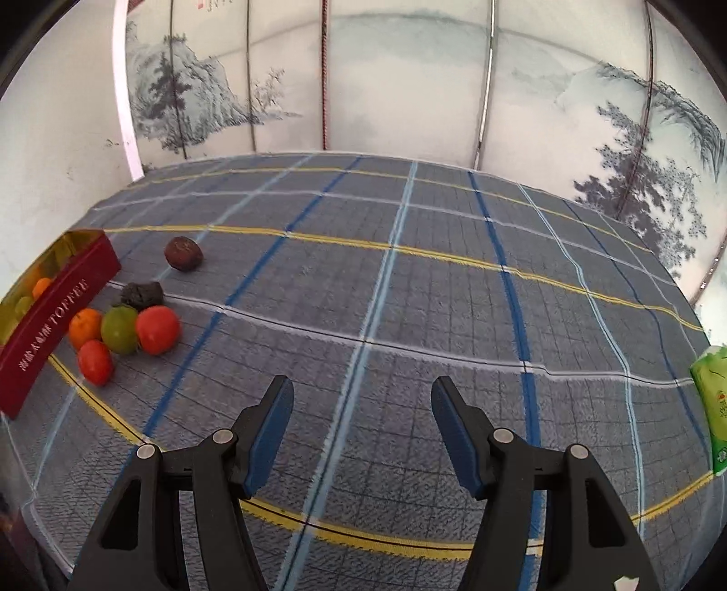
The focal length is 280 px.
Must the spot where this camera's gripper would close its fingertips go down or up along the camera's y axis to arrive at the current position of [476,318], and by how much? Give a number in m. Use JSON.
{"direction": "up", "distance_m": 0.030}

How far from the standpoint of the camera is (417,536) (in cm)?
9.1

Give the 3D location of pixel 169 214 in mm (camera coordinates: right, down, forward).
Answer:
(-282, -140, 322)

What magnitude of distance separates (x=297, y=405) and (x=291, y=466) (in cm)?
3.3

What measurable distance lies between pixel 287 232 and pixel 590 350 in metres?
0.29

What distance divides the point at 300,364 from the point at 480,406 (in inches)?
4.12

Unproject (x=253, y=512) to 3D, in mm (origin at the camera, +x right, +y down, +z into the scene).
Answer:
(-49, 92, 96)

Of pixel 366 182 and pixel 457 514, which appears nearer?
pixel 457 514

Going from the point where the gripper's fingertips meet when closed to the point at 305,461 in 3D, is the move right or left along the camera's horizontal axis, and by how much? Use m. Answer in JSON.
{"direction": "left", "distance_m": 0.028}

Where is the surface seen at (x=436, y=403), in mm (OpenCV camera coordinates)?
(29, 36, 101)

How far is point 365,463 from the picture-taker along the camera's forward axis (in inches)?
4.63

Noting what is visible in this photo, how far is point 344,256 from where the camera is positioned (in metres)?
0.23

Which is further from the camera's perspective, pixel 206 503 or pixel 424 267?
pixel 424 267

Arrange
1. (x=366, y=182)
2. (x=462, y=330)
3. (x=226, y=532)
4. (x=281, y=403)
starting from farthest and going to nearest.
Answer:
(x=366, y=182) → (x=462, y=330) → (x=281, y=403) → (x=226, y=532)

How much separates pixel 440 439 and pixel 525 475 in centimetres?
7.5

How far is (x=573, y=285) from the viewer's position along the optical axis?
220 mm

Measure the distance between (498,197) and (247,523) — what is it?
1.543 ft

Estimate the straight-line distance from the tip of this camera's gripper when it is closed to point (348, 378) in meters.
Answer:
0.02

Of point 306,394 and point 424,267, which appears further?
point 424,267

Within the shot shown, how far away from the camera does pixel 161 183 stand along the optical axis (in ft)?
1.49

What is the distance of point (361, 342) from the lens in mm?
170

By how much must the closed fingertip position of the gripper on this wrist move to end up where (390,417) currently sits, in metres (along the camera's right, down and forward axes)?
(0.014, 0.018, 0.006)

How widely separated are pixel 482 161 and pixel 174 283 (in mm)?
851

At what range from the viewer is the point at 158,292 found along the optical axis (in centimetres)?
17.5

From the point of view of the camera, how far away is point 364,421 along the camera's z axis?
133mm

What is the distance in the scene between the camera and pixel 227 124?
99.6 centimetres

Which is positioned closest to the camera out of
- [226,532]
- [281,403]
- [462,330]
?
[226,532]
